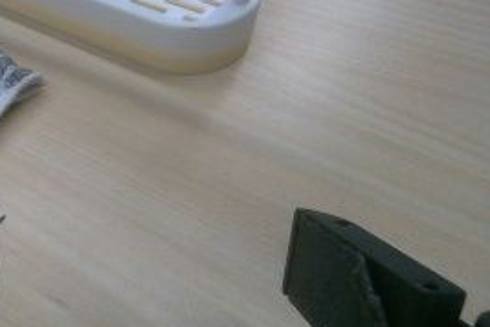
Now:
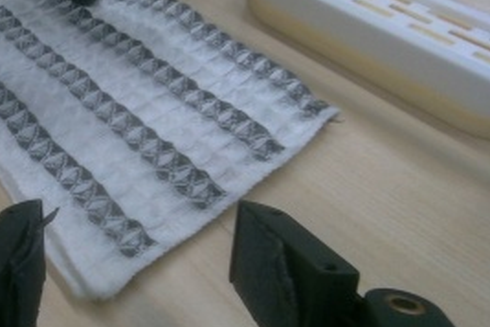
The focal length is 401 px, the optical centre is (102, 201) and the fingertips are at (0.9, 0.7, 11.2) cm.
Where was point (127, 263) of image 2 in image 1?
out of view
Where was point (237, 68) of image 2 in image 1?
out of view
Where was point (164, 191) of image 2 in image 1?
out of view
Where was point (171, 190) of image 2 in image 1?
out of view
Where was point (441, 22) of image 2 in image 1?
out of view
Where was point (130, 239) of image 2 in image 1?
out of view
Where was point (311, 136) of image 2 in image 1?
[6, 105]
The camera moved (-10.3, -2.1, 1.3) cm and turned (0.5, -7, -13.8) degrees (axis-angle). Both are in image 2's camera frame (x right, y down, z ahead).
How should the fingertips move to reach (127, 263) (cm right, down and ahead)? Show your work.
Same point in image 1: out of view, so can't triangulate
Estimated depth ≈ 14.7 cm
Right of the camera = (x - centre x) * depth / focal length = (127 - 102) * 14.7 / 401 = 0.9 cm
Down from the camera = (y - centre y) * depth / focal length = (263 - 201) * 14.7 / 401 = 2.3 cm
Offset = (right, down, depth) - fingertips = (0.9, 2.3, 14.7) - (0.9, 0.7, 11.2) = (0.0, 1.6, 3.5) cm
Between the fingers? no
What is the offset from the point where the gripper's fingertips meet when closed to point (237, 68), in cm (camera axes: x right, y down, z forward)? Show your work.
Same point in image 1: out of view, so can't triangulate
Estimated depth ≈ 20.5 cm
Right of the camera = (x - centre x) * depth / focal length = (237 - 102) * 20.5 / 401 = 6.9 cm
Down from the camera = (y - centre y) * depth / focal length = (68 - 201) * 20.5 / 401 = -6.8 cm
Offset = (right, down, depth) - fingertips = (6.9, -6.8, 20.5) - (0.9, 0.7, 11.2) = (6.0, -7.5, 9.3) cm
Between the fingers? no
